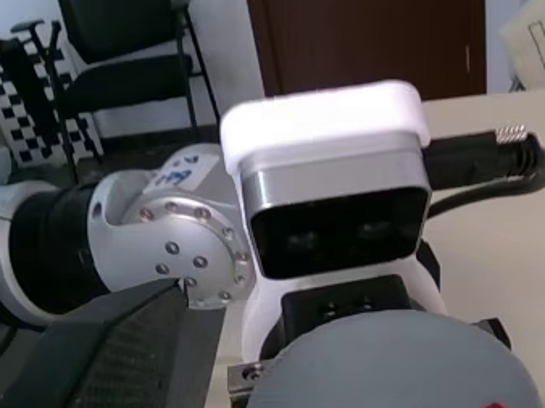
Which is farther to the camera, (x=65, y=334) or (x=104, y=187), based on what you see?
(x=104, y=187)

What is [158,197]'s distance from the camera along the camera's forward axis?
0.239 metres

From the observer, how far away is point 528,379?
0.085m

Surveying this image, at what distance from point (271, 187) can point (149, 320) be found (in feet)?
0.160

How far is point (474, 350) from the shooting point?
9.2 centimetres

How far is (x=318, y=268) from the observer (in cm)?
15.6

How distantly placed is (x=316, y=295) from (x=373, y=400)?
77 millimetres

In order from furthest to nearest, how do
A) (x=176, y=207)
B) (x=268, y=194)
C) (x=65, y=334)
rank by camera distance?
1. (x=176, y=207)
2. (x=268, y=194)
3. (x=65, y=334)

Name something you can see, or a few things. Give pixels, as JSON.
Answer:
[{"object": "black chair", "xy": [124, 23]}]

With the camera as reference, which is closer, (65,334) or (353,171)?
(65,334)

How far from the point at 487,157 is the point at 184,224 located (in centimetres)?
11.8

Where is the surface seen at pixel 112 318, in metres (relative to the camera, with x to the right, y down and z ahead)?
(-0.020, 0.014, 0.080)

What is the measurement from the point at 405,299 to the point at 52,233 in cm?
15.4

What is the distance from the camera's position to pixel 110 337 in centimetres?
7.6

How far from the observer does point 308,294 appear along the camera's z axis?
164 mm

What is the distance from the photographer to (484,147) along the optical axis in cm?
15.3

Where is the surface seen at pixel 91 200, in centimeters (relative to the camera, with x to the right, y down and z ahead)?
(-6.9, -0.1, 25.4)

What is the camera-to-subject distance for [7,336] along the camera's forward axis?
0.291 meters
